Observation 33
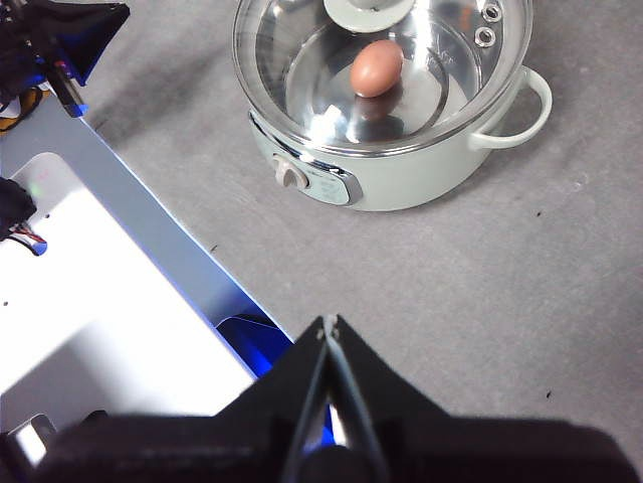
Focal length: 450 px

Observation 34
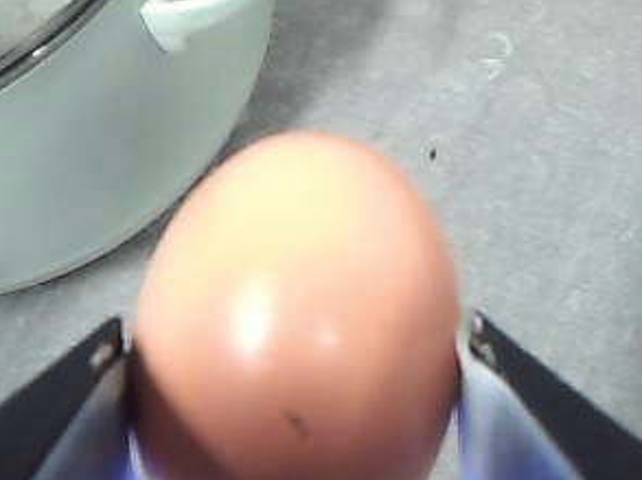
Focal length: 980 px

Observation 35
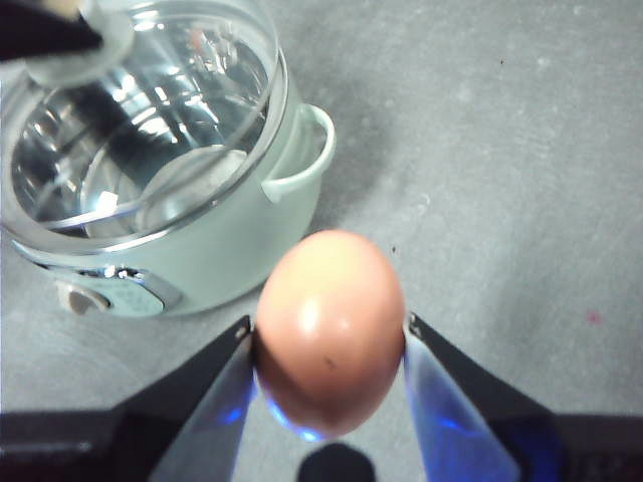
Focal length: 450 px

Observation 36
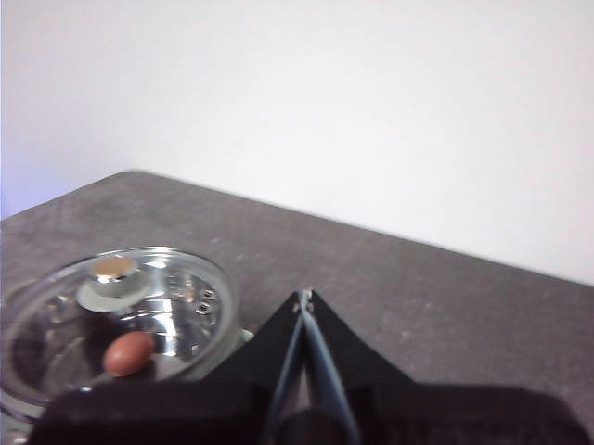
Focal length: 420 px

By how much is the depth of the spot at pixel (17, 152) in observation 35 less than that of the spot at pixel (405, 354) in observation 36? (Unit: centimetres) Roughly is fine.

22 centimeters

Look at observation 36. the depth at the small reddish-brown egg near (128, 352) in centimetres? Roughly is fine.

45 centimeters

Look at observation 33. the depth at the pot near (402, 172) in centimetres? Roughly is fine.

36 centimeters

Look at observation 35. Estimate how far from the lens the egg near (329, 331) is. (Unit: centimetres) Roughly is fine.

11 centimeters

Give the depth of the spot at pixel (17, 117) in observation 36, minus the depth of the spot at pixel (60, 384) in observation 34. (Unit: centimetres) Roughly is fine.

112 centimeters

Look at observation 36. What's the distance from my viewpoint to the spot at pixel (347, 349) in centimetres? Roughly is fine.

9 centimeters

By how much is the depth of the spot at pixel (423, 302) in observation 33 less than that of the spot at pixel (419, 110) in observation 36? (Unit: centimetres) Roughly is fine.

30 centimeters

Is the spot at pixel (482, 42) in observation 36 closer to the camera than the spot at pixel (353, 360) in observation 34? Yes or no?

no

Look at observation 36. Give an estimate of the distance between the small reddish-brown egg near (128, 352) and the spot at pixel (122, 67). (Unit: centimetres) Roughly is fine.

76 centimeters

